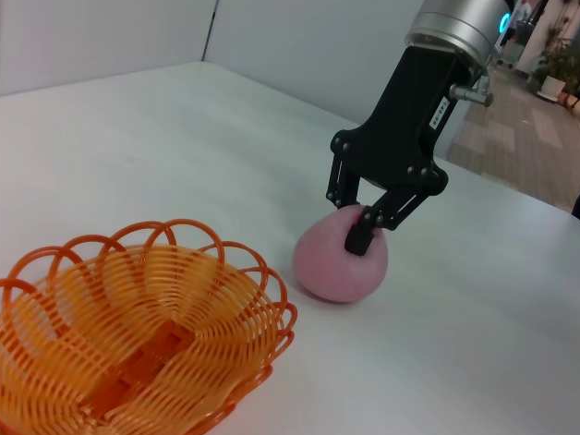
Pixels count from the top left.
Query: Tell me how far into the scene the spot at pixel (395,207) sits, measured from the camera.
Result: around 0.359m
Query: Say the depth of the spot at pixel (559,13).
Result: around 5.655m
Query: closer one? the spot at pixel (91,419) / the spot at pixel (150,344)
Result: the spot at pixel (91,419)
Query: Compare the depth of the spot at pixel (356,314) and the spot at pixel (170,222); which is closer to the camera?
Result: the spot at pixel (170,222)
